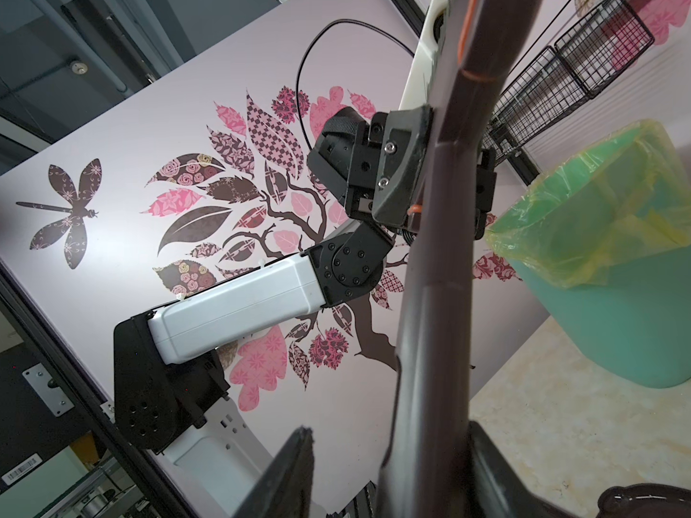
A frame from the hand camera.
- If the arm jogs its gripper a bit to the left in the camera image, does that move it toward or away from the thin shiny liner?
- Away from.
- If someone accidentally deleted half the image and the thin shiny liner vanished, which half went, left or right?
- Right.
